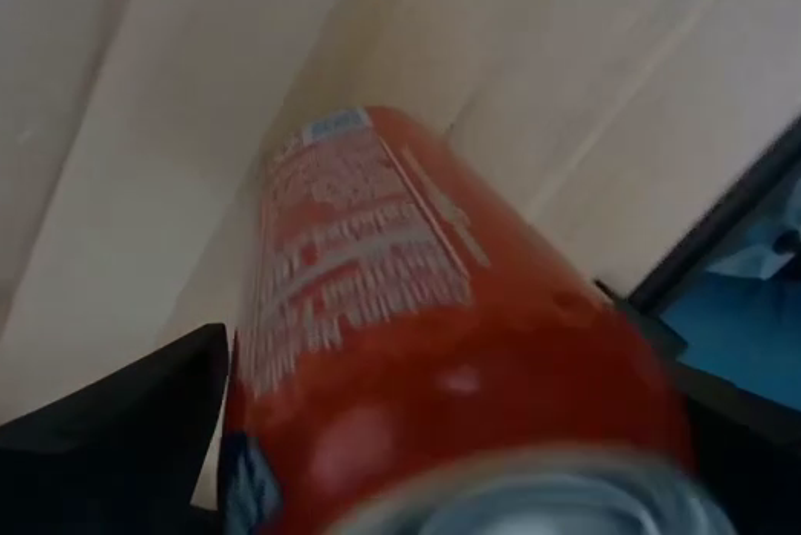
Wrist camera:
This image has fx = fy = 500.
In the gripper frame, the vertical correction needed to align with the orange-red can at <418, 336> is 3 cm up.
